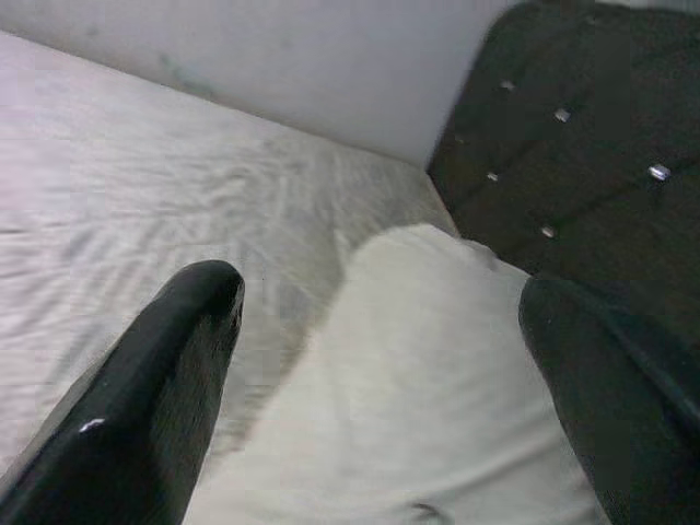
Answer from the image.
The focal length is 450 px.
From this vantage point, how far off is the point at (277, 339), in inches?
24.2 inches

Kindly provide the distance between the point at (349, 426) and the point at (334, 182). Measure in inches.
32.2 inches

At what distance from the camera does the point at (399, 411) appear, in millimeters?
392 millimeters

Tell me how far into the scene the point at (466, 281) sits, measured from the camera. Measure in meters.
0.599 meters

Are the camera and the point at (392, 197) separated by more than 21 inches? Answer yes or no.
yes

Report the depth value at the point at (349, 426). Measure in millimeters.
381 millimeters

